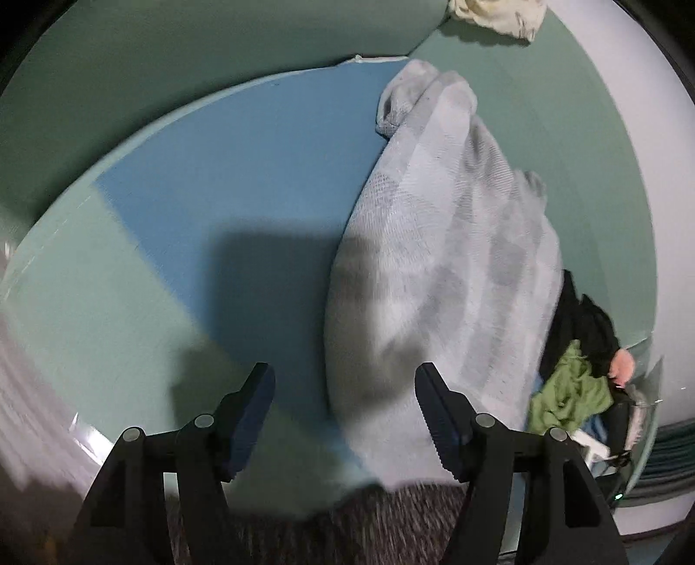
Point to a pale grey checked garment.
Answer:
[442, 270]

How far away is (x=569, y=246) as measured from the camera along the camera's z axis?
0.445m

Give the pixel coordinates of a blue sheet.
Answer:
(239, 195)

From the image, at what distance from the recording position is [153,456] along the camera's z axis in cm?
5.3

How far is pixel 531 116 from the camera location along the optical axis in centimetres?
35.3
